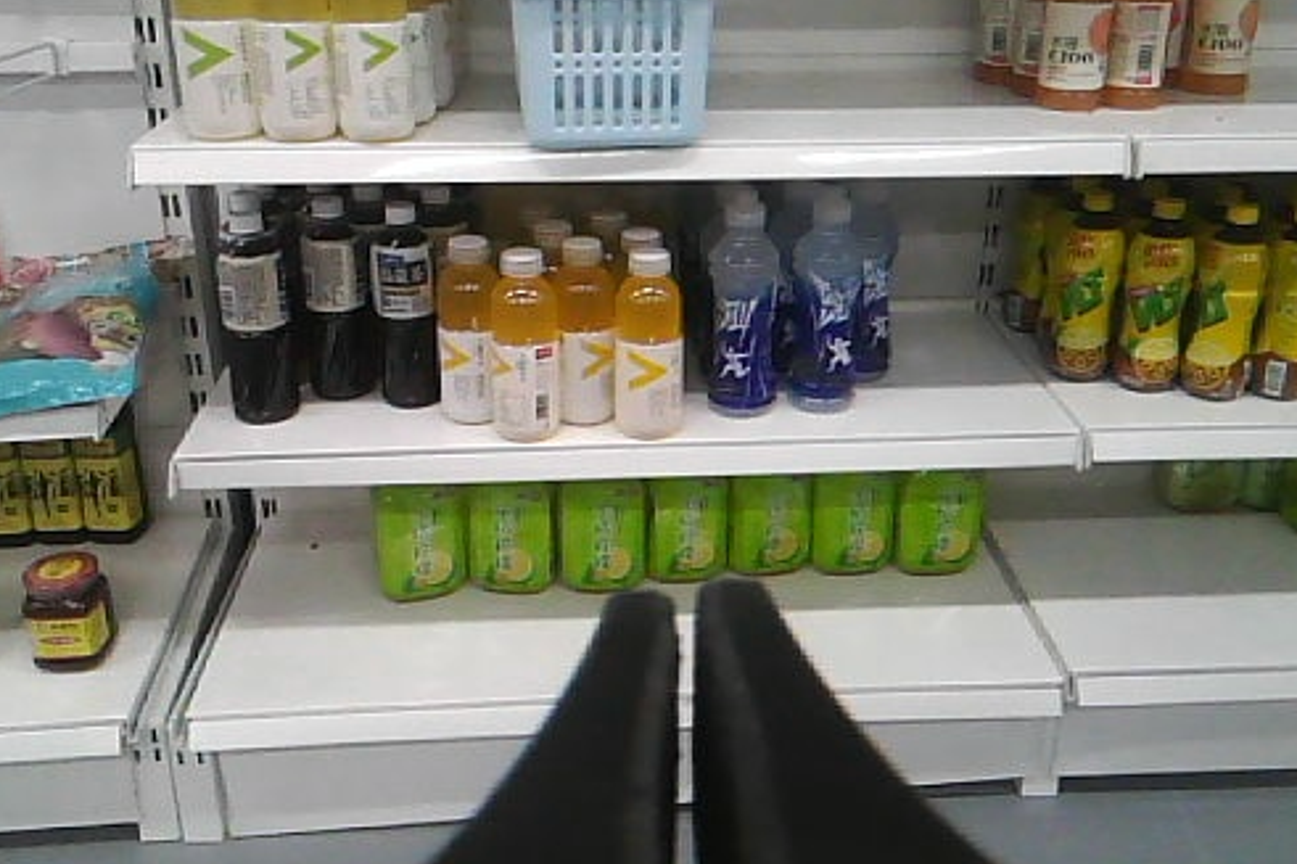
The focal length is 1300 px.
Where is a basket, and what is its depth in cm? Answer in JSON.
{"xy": [611, 6], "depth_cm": 107.3}
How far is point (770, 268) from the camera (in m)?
1.289
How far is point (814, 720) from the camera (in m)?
0.091
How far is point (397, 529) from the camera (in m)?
1.431
